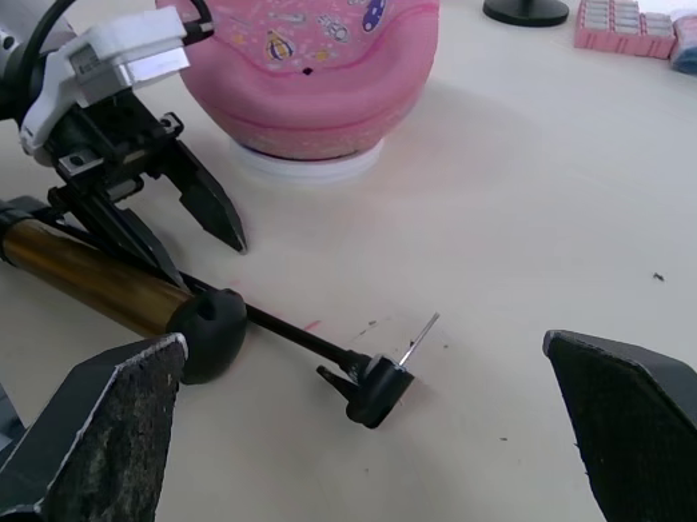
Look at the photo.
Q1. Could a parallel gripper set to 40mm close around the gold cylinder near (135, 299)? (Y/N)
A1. Y.

